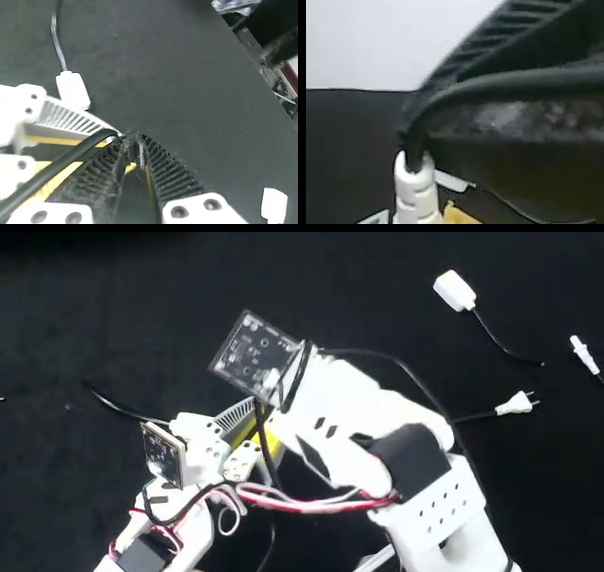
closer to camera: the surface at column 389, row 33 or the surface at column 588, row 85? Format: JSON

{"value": "surface at column 588, row 85"}

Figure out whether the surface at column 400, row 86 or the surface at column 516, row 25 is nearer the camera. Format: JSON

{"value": "surface at column 516, row 25"}

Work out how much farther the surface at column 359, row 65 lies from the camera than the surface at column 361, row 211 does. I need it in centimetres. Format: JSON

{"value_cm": 52.2}

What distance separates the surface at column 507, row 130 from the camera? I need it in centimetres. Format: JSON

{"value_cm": 8.7}

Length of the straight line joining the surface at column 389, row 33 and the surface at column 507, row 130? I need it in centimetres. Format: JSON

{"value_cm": 78.5}

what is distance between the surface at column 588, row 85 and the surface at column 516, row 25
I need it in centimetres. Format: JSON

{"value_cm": 3.6}

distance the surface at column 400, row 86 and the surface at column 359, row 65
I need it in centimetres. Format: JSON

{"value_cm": 9.8}

